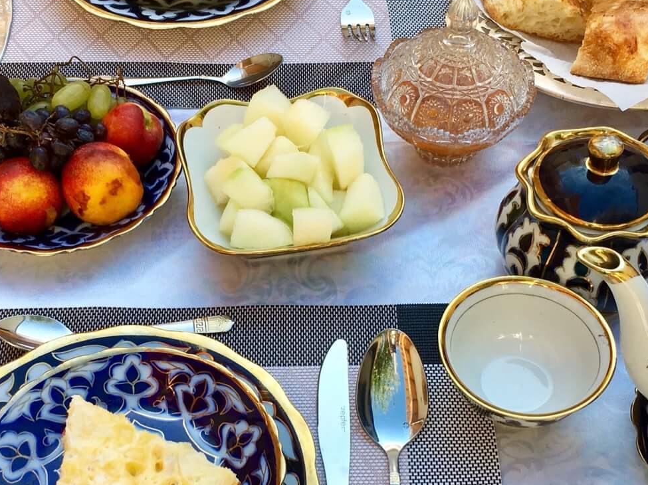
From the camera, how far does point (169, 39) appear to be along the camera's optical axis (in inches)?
44.9

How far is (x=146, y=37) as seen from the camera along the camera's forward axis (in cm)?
114

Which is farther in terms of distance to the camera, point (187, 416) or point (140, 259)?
point (140, 259)

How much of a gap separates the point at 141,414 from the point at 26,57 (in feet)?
1.79

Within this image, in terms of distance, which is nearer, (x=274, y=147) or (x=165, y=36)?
(x=274, y=147)

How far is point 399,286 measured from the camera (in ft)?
2.92

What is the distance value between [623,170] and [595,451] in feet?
0.78

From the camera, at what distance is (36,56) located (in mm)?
1105

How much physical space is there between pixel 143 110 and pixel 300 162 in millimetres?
193

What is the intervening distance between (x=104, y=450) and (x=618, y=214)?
460 mm

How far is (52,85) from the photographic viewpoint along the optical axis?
0.96 meters

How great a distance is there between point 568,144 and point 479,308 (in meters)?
0.16

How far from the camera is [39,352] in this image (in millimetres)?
763

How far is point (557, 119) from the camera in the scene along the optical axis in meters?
1.05

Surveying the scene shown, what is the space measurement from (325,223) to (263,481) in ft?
0.84

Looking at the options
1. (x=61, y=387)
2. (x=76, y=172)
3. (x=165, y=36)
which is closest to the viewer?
(x=61, y=387)

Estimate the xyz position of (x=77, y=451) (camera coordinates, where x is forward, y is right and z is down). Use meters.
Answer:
(0.69, -0.19, 0.16)

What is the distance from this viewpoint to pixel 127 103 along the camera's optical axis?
0.94 m

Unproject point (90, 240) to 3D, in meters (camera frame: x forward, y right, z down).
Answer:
(0.88, -0.22, 0.00)

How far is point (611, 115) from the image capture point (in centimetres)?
104

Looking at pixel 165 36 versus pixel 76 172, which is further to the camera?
pixel 165 36

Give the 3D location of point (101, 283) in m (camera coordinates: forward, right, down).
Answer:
(0.89, -0.22, 0.04)

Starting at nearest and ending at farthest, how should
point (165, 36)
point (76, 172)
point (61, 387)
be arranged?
point (61, 387) < point (76, 172) < point (165, 36)
